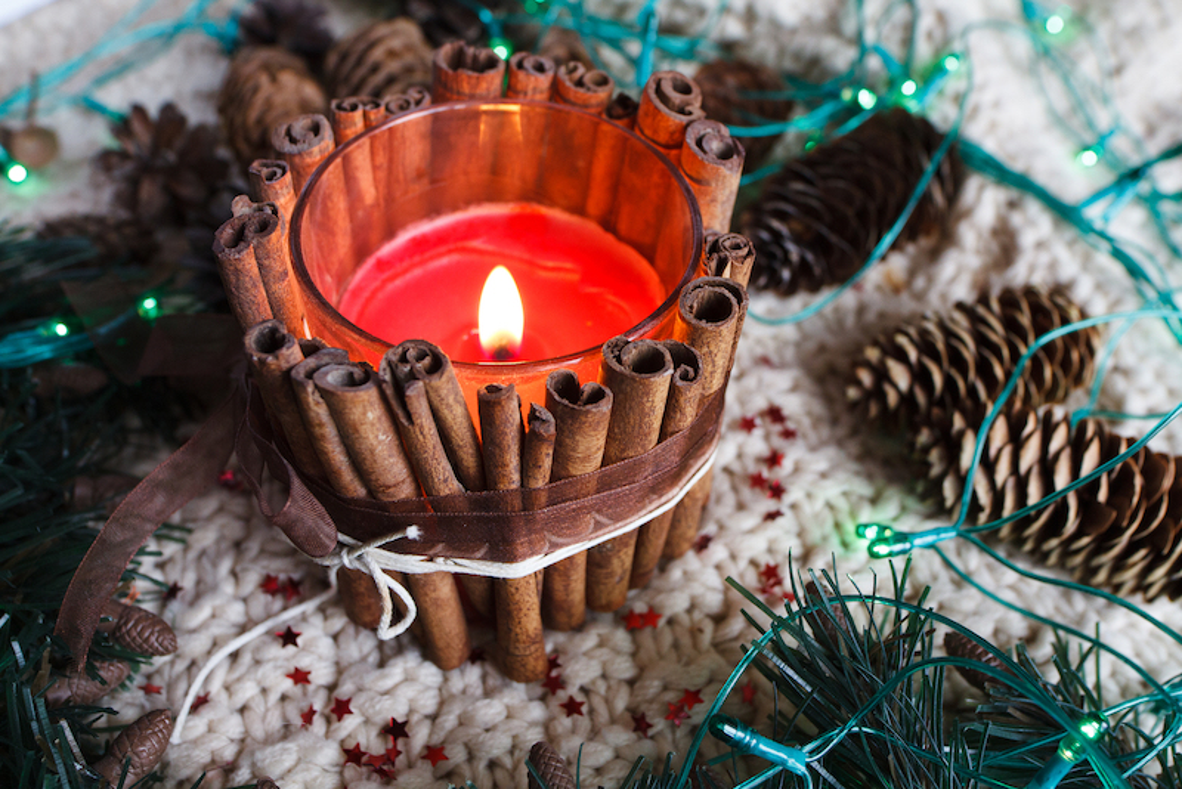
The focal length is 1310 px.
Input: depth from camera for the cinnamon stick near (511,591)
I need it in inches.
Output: 10.1in.
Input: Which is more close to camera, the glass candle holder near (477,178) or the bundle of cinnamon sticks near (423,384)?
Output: The bundle of cinnamon sticks.
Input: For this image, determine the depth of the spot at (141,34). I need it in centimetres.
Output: 38.0cm.
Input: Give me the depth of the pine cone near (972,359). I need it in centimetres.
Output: 30.1cm.
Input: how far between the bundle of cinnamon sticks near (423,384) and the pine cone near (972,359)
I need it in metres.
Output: 0.141m.
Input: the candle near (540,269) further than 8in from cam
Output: Yes.
